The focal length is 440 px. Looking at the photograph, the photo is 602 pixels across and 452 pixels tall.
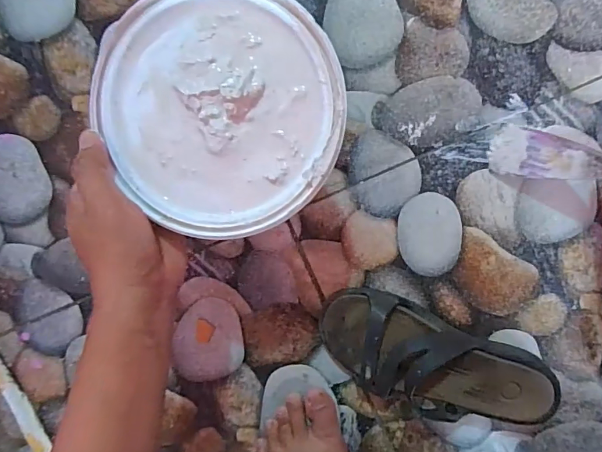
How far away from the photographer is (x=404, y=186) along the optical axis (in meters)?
0.45

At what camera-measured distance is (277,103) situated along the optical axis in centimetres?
30.7

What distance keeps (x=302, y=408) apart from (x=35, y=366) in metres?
0.31

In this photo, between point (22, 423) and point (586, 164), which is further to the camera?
point (22, 423)

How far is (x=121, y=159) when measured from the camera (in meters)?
0.33

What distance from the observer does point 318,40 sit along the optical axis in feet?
0.97

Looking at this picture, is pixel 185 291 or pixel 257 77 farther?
pixel 185 291

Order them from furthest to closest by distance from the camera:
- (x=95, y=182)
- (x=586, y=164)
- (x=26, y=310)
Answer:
1. (x=26, y=310)
2. (x=586, y=164)
3. (x=95, y=182)

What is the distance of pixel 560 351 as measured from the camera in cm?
46.6

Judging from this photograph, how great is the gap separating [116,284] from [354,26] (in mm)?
317

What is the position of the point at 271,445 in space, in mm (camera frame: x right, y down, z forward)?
(-31, 239, 501)

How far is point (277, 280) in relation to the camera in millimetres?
479

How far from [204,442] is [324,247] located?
0.27 metres

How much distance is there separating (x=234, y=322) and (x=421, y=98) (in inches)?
12.11

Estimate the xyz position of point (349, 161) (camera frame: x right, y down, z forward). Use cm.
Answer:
(5.0, -6.6, 44.9)

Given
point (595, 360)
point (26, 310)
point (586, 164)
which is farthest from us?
point (26, 310)

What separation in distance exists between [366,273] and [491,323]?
14.3 cm

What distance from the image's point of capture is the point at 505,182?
0.44m

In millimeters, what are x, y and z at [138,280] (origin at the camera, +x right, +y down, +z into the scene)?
(-110, 36, 311)

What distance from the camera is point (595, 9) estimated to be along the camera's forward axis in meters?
0.41

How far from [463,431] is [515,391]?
0.09 m

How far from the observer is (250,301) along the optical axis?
0.48 meters

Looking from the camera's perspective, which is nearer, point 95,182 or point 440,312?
point 95,182
